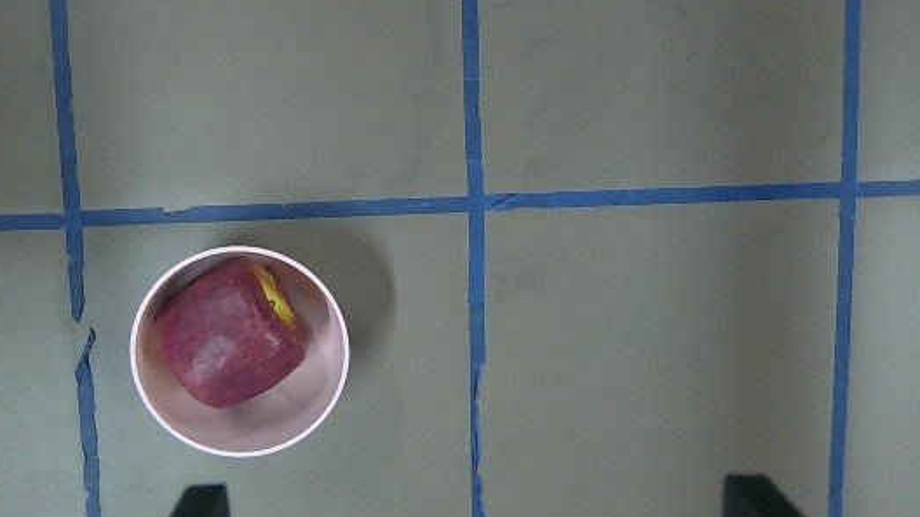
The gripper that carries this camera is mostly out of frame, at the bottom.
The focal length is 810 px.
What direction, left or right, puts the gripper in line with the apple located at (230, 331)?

left

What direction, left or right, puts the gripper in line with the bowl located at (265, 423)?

left

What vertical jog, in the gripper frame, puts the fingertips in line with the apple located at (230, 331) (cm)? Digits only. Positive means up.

-4.2

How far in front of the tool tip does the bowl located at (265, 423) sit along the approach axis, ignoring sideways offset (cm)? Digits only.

30.7

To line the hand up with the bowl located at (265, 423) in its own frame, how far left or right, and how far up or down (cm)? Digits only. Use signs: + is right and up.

(-10.1, -10.2)

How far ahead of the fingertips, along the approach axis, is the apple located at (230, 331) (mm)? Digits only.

290

